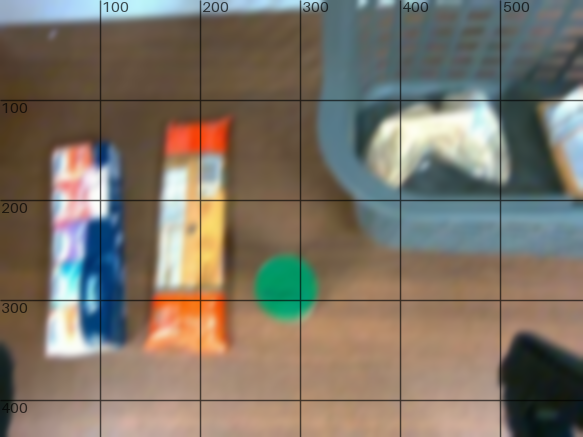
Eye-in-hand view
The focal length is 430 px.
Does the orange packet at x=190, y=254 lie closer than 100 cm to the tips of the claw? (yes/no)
yes

